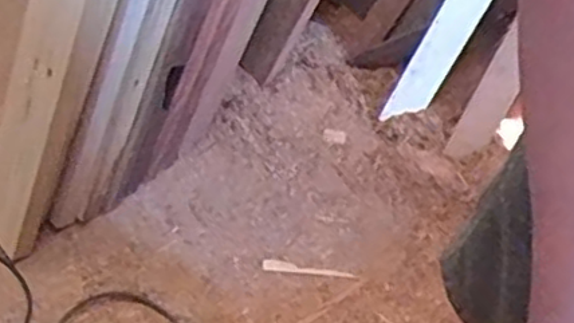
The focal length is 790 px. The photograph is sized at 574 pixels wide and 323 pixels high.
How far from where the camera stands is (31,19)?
3.428 ft

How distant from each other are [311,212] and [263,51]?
0.983 ft

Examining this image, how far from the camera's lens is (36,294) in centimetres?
117.5

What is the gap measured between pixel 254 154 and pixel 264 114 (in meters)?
0.086

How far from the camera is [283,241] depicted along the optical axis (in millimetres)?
1267

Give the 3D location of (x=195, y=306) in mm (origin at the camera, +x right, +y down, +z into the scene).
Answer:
(-139, 220, 1175)

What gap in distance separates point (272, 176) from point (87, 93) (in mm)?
392

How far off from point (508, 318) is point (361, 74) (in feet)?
2.780

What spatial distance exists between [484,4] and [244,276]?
58.8 centimetres

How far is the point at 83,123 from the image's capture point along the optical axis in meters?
1.105

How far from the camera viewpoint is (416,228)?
129.3 cm

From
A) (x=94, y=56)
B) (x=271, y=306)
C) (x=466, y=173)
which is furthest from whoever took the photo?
(x=466, y=173)

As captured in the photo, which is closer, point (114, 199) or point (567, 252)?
point (567, 252)

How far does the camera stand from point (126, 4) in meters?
1.017

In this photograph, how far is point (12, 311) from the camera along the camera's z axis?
3.772 ft

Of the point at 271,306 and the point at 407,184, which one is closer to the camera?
the point at 271,306

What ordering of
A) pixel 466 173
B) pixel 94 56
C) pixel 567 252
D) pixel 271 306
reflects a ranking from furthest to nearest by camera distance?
1. pixel 466 173
2. pixel 271 306
3. pixel 94 56
4. pixel 567 252

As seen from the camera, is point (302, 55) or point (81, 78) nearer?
point (81, 78)

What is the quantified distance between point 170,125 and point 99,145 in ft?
0.473

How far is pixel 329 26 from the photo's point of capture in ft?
4.763

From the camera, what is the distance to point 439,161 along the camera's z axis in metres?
1.354

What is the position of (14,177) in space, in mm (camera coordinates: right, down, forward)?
(-411, 24, 1160)

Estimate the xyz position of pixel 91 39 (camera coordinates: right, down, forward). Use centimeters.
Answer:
(-25.4, -15.9, 101.6)
